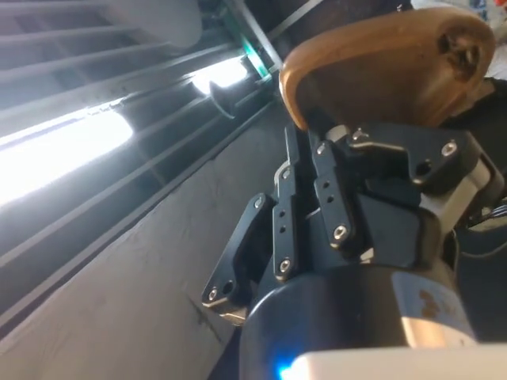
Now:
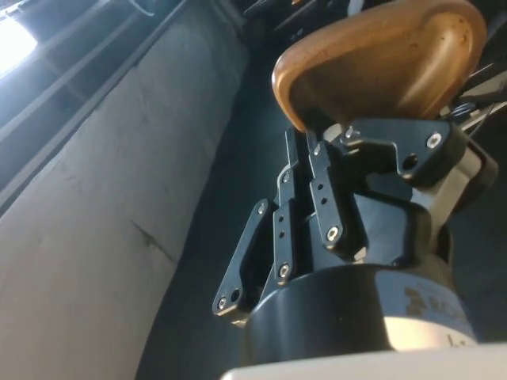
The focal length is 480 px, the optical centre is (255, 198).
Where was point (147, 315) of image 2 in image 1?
out of view
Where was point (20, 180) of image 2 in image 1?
[96, 246]
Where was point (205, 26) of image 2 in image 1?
[280, 131]
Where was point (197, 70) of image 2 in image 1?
[268, 167]
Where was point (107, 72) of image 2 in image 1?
[187, 162]
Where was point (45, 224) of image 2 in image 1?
[110, 288]
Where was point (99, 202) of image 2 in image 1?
[161, 275]
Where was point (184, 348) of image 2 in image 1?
out of view
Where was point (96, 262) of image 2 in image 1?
[149, 332]
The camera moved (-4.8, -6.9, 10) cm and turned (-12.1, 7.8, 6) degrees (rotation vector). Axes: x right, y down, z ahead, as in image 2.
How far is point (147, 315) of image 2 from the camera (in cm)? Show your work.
Same point in image 1: out of view, so can't triangulate
Depth by eye ≈ 210.6 cm
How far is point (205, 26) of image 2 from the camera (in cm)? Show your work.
Same point in image 1: (280, 131)
Lens distortion: small
With the camera's turn undone = (280, 131) rotated by (12.1, -7.8, -6) degrees = (201, 24)
Disparity in x = 201 - 205 = -4 px, too small to triangulate
Depth by eye ≈ 404.9 cm
